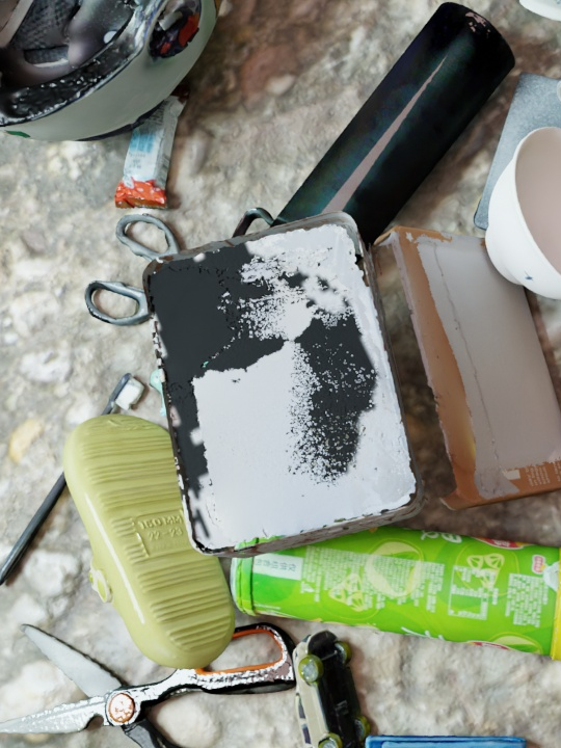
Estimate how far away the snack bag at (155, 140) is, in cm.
72.1
